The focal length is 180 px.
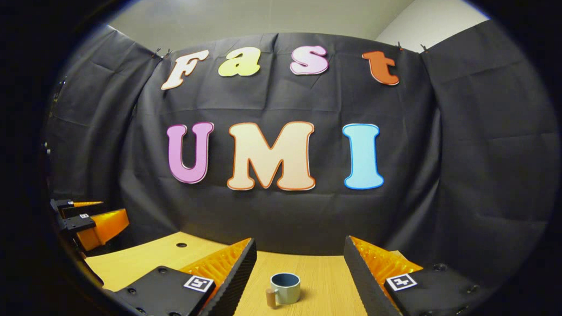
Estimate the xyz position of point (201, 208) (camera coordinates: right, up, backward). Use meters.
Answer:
(-0.363, -0.252, -0.700)

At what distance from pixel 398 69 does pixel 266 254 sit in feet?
4.21

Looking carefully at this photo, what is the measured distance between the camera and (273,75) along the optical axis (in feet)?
2.52

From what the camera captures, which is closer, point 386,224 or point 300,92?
point 386,224

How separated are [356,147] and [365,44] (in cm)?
79.3

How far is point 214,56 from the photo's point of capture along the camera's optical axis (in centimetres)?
75.2

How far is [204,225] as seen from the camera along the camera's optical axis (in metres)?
0.70

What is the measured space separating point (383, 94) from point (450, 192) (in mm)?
618

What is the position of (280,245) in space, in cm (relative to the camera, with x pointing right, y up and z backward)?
(-1.1, -41.5, -65.2)

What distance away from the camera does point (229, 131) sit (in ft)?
2.35

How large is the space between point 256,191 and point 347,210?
0.37 m

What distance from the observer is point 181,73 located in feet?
2.40

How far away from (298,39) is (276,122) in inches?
25.65

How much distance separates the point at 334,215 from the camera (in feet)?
2.04

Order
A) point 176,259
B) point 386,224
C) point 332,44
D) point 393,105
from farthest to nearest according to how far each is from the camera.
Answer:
point 332,44 → point 393,105 → point 386,224 → point 176,259

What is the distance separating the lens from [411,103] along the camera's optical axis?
25.63 inches

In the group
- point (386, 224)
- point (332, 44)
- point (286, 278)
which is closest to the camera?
point (286, 278)

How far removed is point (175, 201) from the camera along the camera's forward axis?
0.69 meters

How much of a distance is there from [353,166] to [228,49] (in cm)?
94.3

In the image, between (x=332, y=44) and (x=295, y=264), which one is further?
(x=332, y=44)

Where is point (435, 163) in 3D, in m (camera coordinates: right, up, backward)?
(0.708, -0.025, -0.568)

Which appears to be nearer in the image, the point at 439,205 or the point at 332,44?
the point at 439,205

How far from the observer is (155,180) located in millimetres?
667
